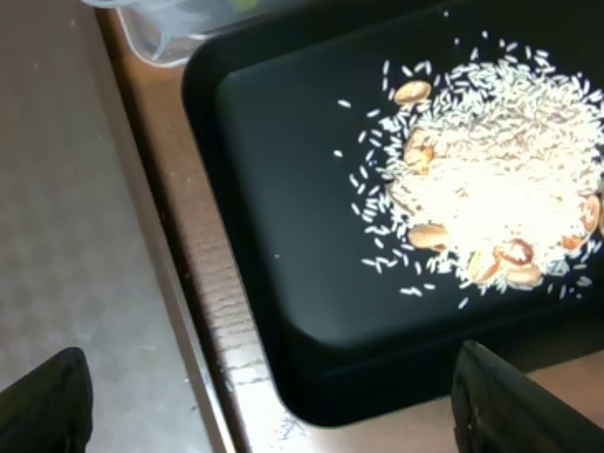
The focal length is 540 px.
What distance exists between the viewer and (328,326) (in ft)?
0.948

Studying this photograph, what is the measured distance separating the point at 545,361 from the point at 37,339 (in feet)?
0.850

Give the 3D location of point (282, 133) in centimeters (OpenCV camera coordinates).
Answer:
(-1.1, -4.8, 27.6)

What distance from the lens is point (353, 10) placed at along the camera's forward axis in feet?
0.857

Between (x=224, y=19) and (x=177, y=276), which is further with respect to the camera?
(x=177, y=276)

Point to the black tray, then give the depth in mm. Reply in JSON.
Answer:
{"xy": [283, 116], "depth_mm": 275}

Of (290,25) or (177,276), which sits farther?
(177,276)

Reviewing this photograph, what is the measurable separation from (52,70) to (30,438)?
244mm

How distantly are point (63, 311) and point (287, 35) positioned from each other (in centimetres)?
18.6

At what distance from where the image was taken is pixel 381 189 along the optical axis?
0.281 metres

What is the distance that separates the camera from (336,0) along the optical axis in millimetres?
253

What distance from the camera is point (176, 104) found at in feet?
0.899

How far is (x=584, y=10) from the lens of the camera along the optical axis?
27.5 cm

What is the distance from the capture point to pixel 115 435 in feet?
0.953

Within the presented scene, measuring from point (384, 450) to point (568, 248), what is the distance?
0.144 m

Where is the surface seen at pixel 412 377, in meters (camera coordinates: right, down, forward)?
(0.056, 0.077, 0.284)

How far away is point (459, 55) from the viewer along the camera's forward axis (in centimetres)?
27.4

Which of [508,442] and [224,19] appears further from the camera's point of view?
[224,19]
